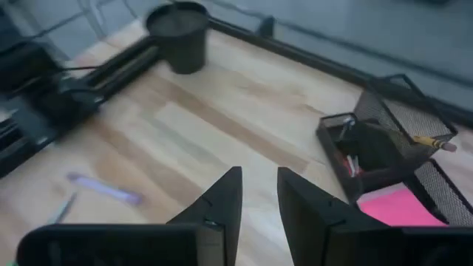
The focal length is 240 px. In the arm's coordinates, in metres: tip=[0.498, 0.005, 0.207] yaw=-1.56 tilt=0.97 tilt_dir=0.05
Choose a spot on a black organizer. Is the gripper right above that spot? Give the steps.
Black organizer: pixel (389, 122)
Spot straight below the gripper: (254, 253)
Gap right in the picture ≈ 0.169 m
Gap up in the picture ≈ 0.133 m
Picture right, in the arm's axes = (cos(yaw), sin(yaw)) = (cos(-1.56), sin(-1.56)) = (0.011, -1.000)
Picture up, in the arm's axes = (-sin(yaw), cos(yaw)) = (1.000, 0.011)
Move = gap right × picture right + gap up × picture up = 0.169 × (0.011, -1.000) + 0.133 × (1.000, 0.011) = (0.135, -0.168) m
Target = tip + move = (0.498, 0.005) + (0.135, -0.168) = (0.633, -0.163) m
Distance to move = √(0.135² + (-0.168)²) = 0.216 m
Lined up (within 0.02 m)? 0.216 ≥ 0.02, so no
